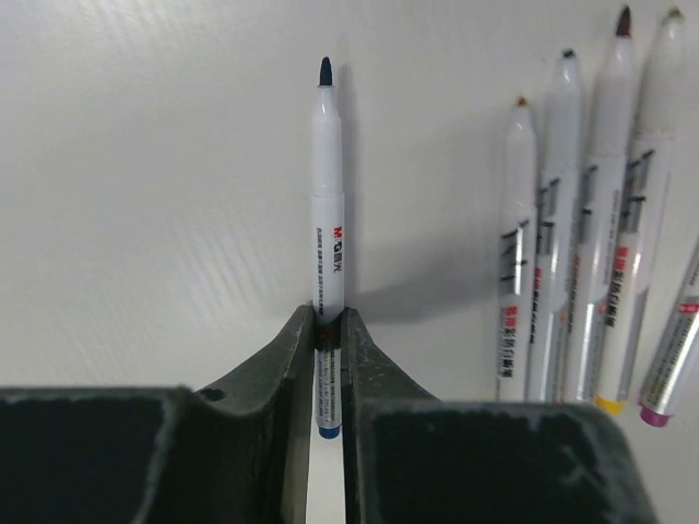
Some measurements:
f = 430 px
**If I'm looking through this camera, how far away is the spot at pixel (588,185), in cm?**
approximately 12.3 centimetres

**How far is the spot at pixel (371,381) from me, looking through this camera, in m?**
approximately 0.083 metres

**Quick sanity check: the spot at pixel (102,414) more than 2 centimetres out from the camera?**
yes

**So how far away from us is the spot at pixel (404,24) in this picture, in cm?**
approximately 11.0 centimetres

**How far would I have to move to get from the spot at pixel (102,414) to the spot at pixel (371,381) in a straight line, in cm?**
approximately 5.6 centimetres

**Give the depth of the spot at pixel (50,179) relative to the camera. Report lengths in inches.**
approximately 5.2 inches

